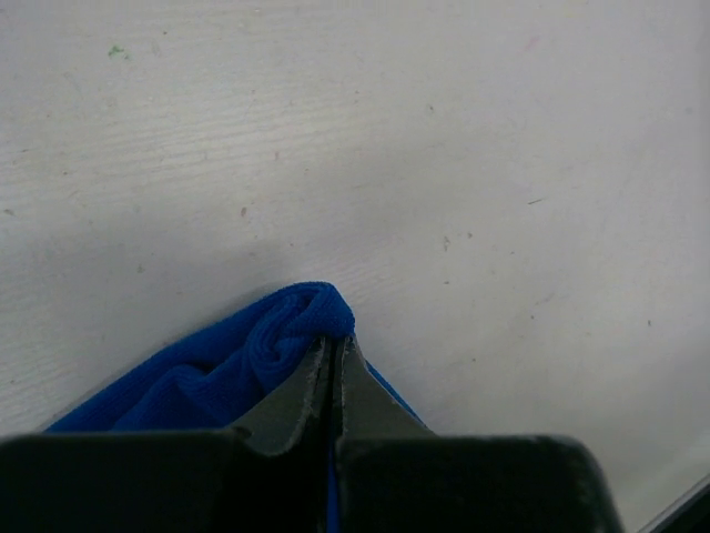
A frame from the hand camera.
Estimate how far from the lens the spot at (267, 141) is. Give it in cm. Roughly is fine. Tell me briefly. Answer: Measured from the camera, the spot at (267, 141) is 18 cm away.
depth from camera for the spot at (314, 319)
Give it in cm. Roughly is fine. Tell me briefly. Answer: Relative to the camera, the spot at (314, 319) sits at a depth of 14 cm.
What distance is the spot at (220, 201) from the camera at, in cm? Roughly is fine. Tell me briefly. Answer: The camera sees the spot at (220, 201) at a depth of 17 cm.
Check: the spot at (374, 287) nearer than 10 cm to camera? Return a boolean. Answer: false
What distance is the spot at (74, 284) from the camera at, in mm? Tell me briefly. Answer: The depth of the spot at (74, 284) is 154 mm.
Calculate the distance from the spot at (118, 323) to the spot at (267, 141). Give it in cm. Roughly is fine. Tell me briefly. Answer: The Euclidean distance from the spot at (118, 323) to the spot at (267, 141) measures 9 cm.
